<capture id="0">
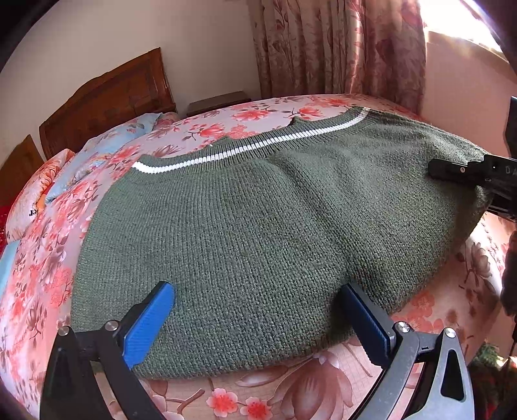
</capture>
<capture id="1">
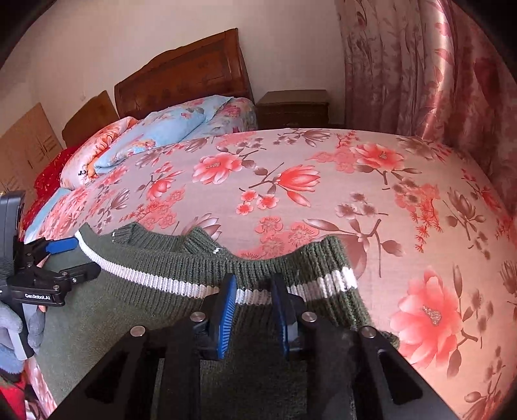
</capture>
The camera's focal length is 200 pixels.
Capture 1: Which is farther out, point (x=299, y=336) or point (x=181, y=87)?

Point (x=181, y=87).

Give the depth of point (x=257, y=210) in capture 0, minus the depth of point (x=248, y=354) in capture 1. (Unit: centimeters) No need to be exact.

5 cm.

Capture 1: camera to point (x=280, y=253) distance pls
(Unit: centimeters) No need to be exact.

Approx. 16 cm.

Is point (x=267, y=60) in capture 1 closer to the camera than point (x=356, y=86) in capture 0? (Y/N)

N.

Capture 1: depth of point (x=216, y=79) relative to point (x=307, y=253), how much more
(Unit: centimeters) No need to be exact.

Approx. 112 cm.

